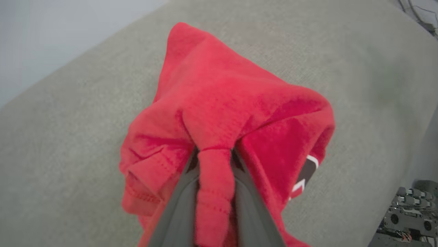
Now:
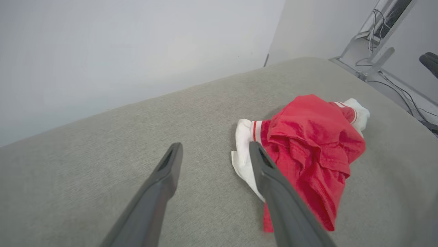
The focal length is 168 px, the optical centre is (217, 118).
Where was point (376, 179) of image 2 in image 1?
[383, 130]
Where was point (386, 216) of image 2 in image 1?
[392, 174]
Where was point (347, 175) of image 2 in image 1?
moved
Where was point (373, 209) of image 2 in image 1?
[377, 169]
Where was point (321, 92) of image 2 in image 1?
[317, 15]
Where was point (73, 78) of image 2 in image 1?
out of view
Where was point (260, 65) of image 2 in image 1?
out of view
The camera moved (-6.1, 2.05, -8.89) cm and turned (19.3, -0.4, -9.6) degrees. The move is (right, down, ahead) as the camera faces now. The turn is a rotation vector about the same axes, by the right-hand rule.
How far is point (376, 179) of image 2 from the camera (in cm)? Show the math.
Match in image 1: (383, 130)
Lens distortion: too large to triangulate
Depth by eye ≈ 30.3 cm
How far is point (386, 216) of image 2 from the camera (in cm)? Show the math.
Match in image 1: (392, 174)
Lens distortion: too large to triangulate
Depth by eye ≈ 26.4 cm
